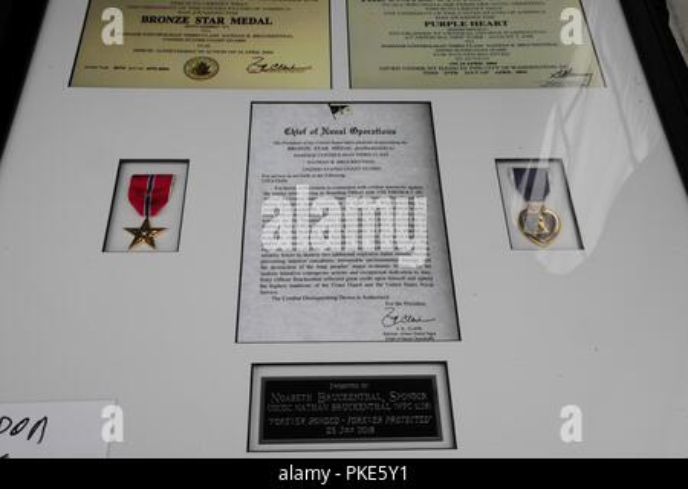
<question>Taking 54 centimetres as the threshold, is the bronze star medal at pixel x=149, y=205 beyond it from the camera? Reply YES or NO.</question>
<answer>YES.</answer>
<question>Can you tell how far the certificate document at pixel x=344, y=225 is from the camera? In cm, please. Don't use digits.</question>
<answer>Ninety-seven centimetres.</answer>
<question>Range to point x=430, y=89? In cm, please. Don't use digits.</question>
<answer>One hundred six centimetres.</answer>
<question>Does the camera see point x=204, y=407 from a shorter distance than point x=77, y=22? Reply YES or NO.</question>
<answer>YES.</answer>
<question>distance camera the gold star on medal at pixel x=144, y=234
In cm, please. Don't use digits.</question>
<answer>Ninety-six centimetres.</answer>
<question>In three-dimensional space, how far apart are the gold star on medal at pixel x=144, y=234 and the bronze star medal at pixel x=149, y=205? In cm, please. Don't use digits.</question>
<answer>Three centimetres.</answer>
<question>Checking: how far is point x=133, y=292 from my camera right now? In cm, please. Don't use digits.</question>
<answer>Ninety-two centimetres.</answer>
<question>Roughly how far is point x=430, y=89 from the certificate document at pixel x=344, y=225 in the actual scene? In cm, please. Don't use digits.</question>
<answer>Twenty centimetres.</answer>
